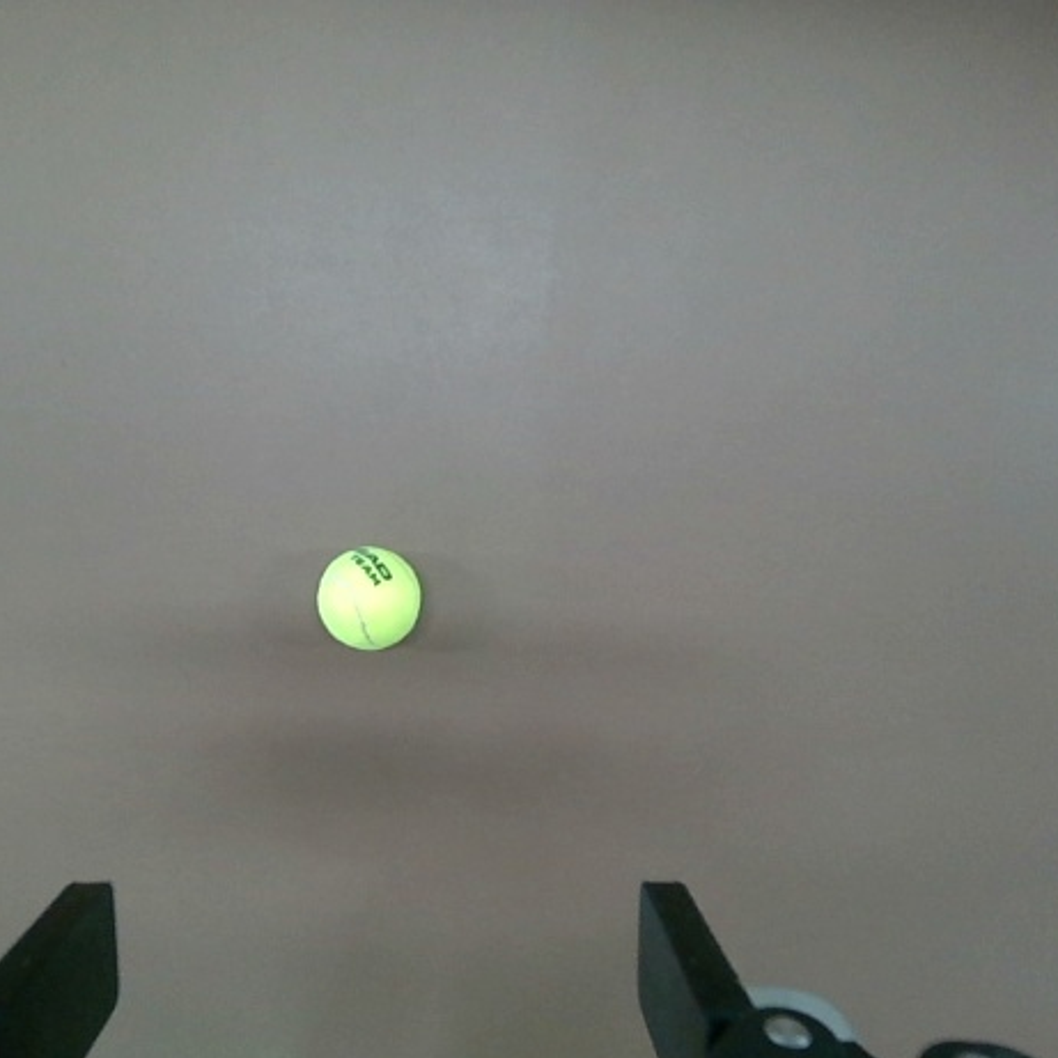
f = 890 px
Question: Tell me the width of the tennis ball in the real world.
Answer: Just about 65 millimeters.

